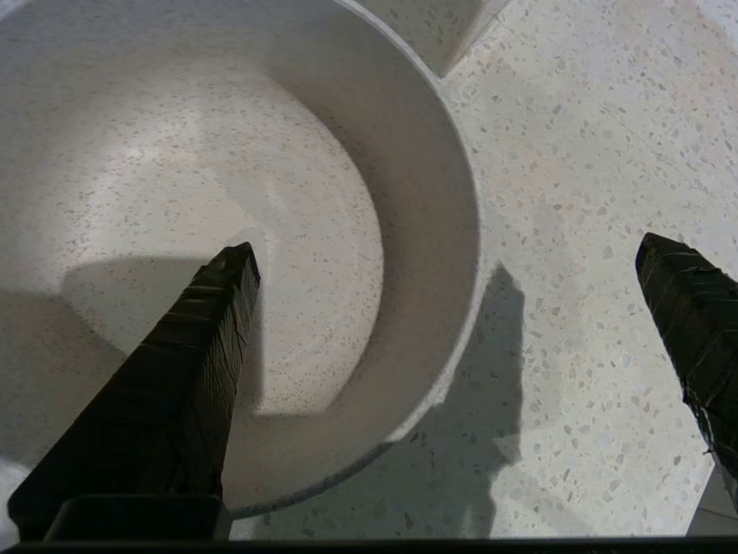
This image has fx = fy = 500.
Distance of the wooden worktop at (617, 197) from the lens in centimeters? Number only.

not in this picture

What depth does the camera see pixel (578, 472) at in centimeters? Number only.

17.3

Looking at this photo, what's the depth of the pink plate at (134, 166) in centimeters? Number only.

not in this picture

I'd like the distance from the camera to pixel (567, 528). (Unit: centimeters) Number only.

16.6

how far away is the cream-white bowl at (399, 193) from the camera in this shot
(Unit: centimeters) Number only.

16.2

